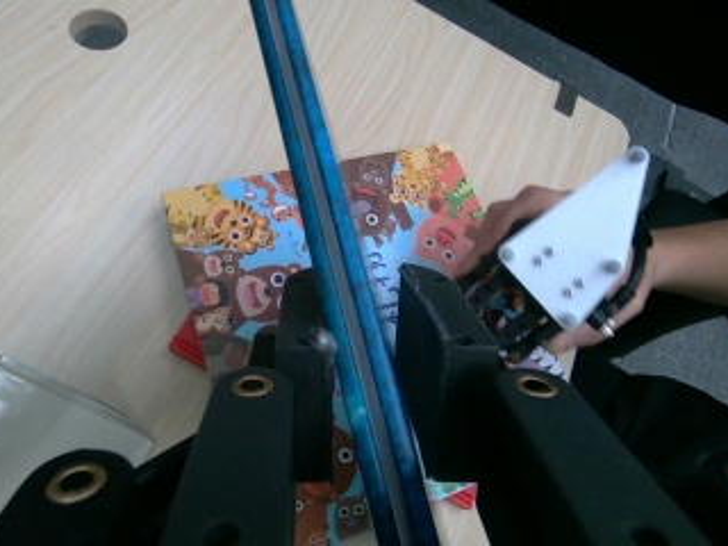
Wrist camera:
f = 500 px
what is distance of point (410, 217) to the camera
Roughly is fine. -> 41 cm
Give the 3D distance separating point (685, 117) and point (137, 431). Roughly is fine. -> 196 cm
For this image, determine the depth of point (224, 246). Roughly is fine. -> 36 cm
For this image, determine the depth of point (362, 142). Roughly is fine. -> 47 cm
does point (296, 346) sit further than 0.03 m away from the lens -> yep
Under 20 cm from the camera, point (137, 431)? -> nope
